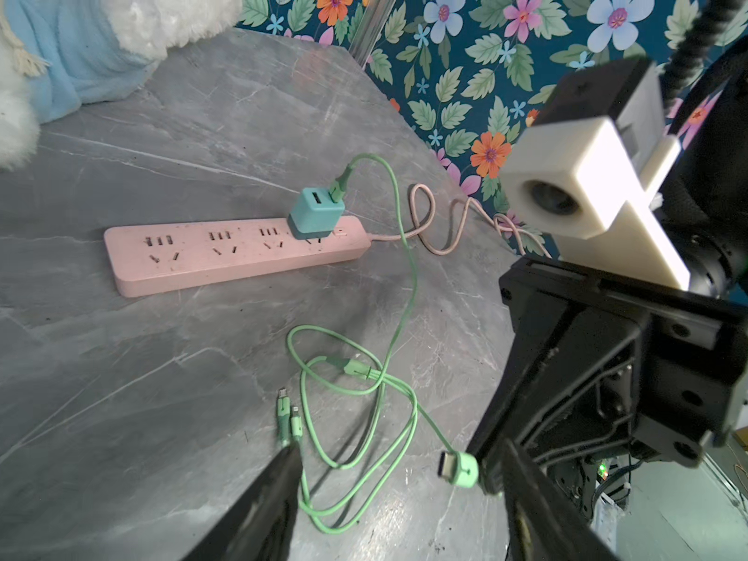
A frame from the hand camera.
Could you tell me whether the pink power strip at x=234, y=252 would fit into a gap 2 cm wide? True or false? false
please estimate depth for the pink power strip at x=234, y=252 ~26.9 cm
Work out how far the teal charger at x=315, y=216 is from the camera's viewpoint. ~29.3 cm
